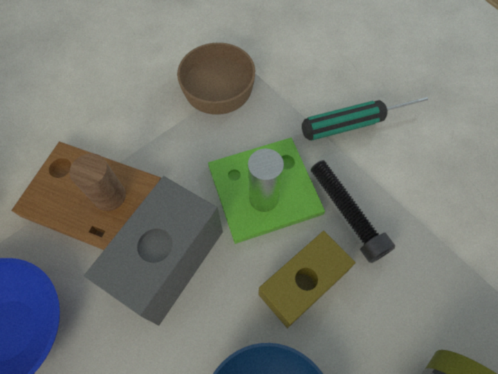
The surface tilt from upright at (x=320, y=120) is 83 deg.
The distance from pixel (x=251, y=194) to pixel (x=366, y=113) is 5.3 inches.
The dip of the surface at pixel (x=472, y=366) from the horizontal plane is 40 deg.
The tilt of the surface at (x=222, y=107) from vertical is 7 deg.
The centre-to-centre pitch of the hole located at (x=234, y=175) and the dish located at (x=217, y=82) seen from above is 4.2 inches.
